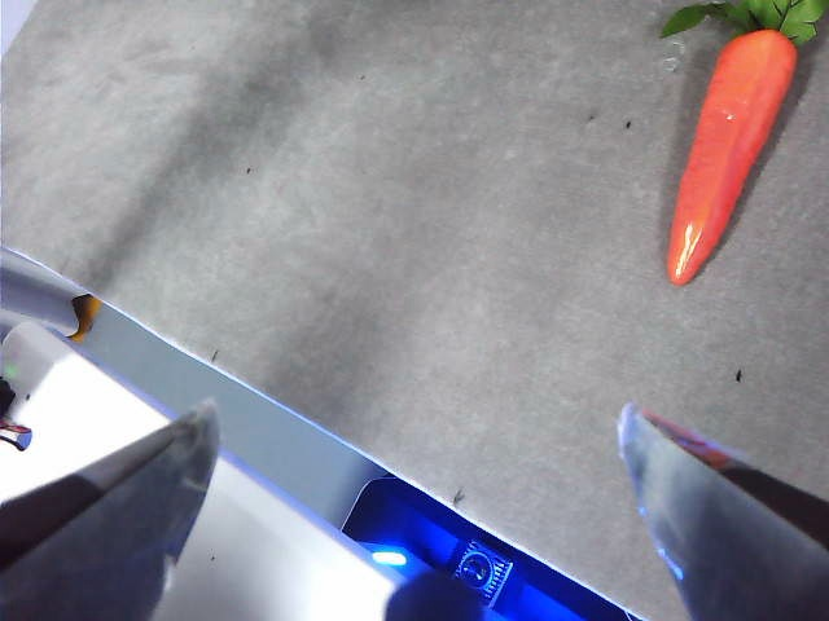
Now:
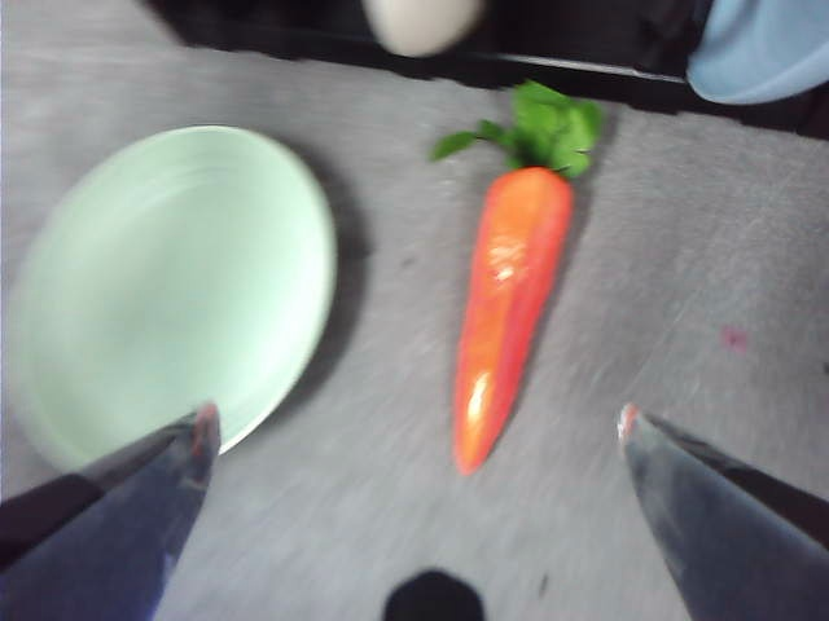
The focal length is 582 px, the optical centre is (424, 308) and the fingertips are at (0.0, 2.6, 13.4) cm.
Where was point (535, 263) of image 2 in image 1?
[759, 110]
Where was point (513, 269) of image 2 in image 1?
[739, 114]
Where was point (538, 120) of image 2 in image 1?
out of view
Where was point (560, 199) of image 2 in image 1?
[788, 58]
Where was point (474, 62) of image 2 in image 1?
out of view
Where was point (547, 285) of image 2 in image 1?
[766, 134]
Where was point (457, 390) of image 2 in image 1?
[675, 217]
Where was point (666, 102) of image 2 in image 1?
out of view
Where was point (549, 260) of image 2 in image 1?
[772, 111]
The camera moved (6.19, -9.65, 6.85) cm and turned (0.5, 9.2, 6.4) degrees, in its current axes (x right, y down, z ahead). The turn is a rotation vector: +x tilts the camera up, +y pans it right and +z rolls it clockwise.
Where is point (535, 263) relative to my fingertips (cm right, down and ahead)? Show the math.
Same point in image 1: (759, 110)
Lens distortion: small
Corrected for the turn = (759, 110) rotated by (-0.5, -9.2, -6.4) degrees = (622, 101)
Disparity in y = 101 − 263 = -162 px
Pixels from centre = 101 − 308 = -207 px
Depth = (focal length × move down − pixels from centre × move ahead) / disparity = (582 × (-9.65) − (-207) × 6.85) / (-162) = (-5616.3 − (-1417.95)) / (-162) = -4198.35 / (-162) = 25.9 cm
Right of the camera = (x − centre x) × depth / focal length = (535 − 424) × 25.9 / 582 = 4.9 cm
Down from the camera = (y − centre y) × depth / focal length = (263 − 308) × 25.9 / 582 = -2.0 cm
Offset = (right, down, depth) − fingertips = (4.9, -2.0, 25.9) − (0.0, 2.6, 13.4) = (4.9, -4.6, 12.5) cm
Between the fingers? no
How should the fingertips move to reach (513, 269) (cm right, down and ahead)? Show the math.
Same point in image 1: (739, 114)
Lens distortion: small
Corrected for the turn = (739, 114) rotated by (-0.5, -9.2, -6.4) degrees = (605, 106)
Disparity in y = 106 − 269 = -163 px
Pixels from centre = 106 − 308 = -202 px
Depth = (focal length × move down − pixels from centre × move ahead) / disparity = (582 × (-9.65) − (-202) × 6.85) / (-163) = (-5616.3 − (-1383.7)) / (-163) = -4232.6 / (-163) = 26.0 cm
Right of the camera = (x − centre x) × depth / focal length = (513 − 424) × 26.0 / 582 = 4.0 cm
Down from the camera = (y − centre y) × depth / focal length = (269 − 308) × 26.0 / 582 = -1.7 cm
Offset = (right, down, depth) − fingertips = (4.0, -1.7, 26.0) − (0.0, 2.6, 13.4) = (4.0, -4.3, 12.6) cm
Between the fingers? no
